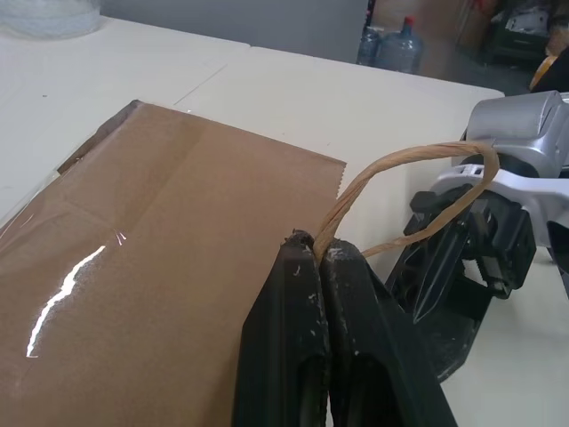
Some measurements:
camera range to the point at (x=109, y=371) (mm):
172
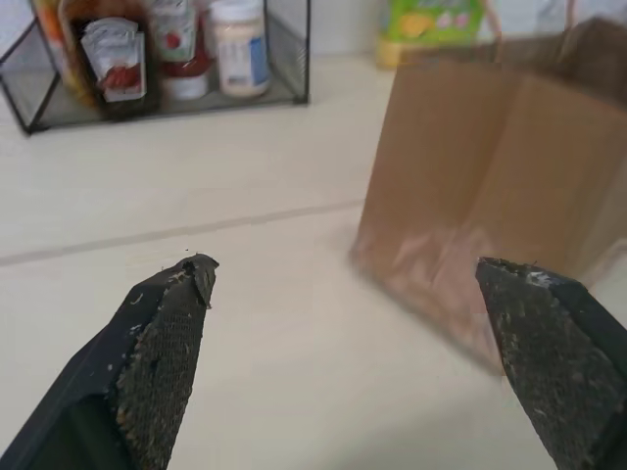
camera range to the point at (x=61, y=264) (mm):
245
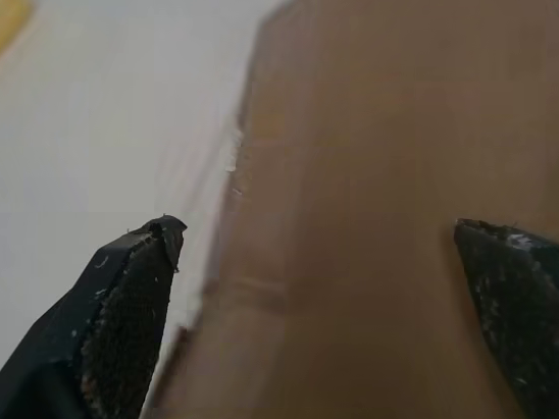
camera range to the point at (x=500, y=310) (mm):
80
